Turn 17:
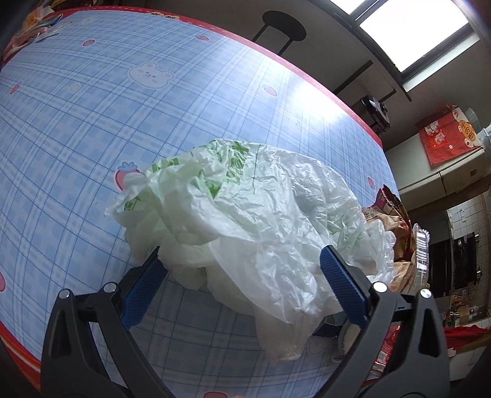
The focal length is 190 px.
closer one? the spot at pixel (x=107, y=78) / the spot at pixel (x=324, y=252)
spot at pixel (x=324, y=252)
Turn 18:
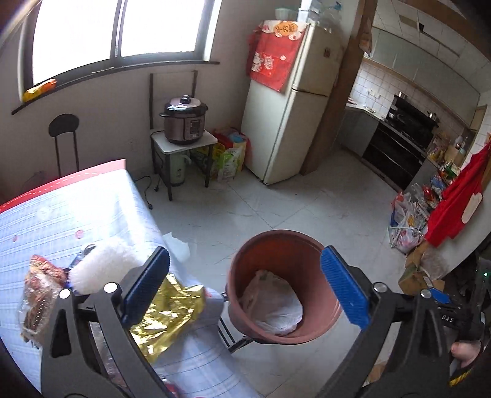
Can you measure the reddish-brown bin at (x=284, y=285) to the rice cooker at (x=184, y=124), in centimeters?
97.3
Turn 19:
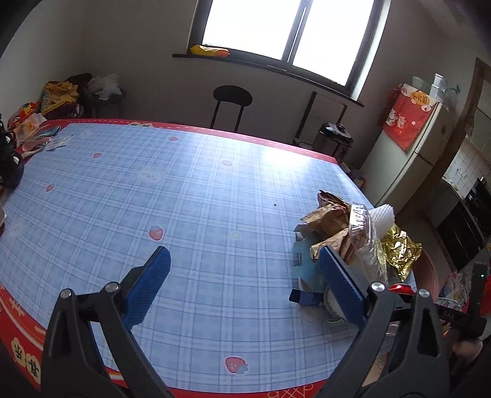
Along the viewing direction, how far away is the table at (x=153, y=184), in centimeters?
35.9
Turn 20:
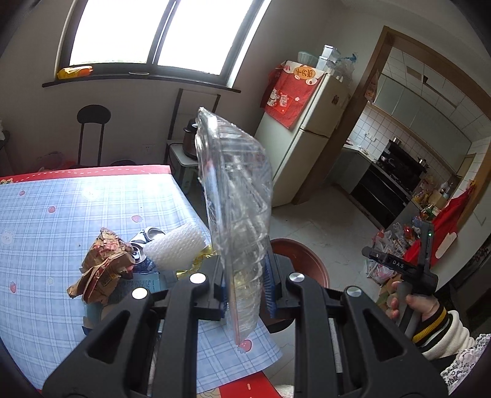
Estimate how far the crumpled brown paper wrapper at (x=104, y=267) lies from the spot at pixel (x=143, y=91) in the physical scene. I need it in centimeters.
126.0
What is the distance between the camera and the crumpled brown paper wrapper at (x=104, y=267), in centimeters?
21.2
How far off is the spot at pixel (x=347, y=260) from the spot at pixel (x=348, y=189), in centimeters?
165.7
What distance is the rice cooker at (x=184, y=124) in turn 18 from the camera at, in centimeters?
100.9
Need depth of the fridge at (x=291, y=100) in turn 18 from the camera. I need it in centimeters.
114.0
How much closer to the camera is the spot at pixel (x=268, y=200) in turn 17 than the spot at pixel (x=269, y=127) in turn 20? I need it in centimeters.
148.9
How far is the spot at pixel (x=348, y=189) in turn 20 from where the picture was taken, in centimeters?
298.1
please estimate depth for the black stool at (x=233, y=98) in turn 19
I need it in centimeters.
105.0
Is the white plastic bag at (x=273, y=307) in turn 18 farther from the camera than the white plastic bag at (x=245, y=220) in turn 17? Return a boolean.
True
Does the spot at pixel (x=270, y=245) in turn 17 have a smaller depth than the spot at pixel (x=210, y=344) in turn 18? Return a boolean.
True
